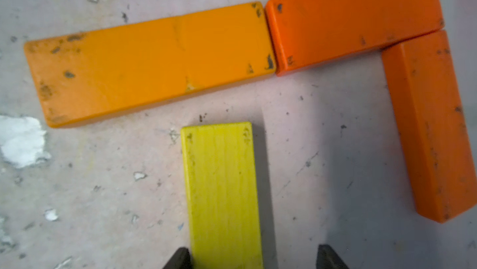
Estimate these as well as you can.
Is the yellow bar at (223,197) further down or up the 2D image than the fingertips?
up

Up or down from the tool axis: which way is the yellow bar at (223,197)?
up

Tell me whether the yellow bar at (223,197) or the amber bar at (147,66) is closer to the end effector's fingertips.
the yellow bar

